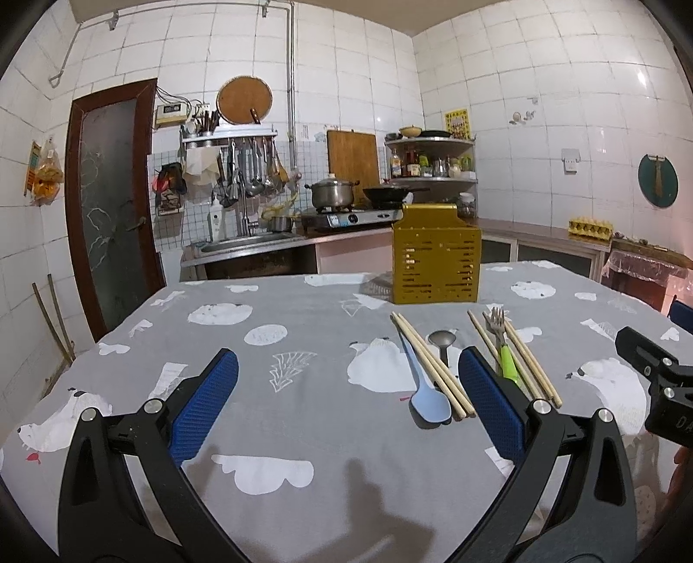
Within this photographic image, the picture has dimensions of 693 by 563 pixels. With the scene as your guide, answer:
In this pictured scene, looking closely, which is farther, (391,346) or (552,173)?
(552,173)

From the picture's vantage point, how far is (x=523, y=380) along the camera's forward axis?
8.74 inches

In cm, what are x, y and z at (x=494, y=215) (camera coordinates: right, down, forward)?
(118.3, -48.8, 187.5)

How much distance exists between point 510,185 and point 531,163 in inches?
10.18

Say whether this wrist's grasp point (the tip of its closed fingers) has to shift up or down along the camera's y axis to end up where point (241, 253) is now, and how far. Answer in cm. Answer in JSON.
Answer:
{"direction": "up", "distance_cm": 12.6}

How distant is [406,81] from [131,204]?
2478mm

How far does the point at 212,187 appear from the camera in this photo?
55.79 inches

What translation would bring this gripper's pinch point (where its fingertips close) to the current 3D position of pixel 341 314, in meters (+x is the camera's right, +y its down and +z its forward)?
(-0.007, 0.026, 0.291)

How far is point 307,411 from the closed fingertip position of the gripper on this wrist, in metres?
0.13

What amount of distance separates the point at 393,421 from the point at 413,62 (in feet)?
9.77

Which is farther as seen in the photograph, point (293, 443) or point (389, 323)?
point (389, 323)

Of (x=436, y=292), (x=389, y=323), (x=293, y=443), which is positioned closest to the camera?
(x=293, y=443)

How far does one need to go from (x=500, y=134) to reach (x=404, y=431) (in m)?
2.20

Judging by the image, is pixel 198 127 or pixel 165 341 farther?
pixel 198 127

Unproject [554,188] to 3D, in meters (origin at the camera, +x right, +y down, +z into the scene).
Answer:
(1.453, -0.615, 1.382)

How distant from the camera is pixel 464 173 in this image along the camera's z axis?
188.9 cm

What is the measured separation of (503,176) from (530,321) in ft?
6.13

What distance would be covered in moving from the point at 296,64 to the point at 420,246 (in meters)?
1.88

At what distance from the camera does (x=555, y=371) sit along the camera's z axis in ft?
0.72

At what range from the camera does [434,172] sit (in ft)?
6.37

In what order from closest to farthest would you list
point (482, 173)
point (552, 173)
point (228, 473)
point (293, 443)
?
point (228, 473) < point (293, 443) < point (552, 173) < point (482, 173)

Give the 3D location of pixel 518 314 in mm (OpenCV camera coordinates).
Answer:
(276, 62, 365)

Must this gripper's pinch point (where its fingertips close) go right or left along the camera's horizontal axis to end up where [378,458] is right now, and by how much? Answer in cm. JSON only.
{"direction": "right", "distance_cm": 2.4}

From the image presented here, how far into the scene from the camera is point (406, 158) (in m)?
2.00

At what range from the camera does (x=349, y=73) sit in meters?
1.71

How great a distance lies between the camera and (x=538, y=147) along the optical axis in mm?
1388

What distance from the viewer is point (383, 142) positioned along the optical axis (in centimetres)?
200.9
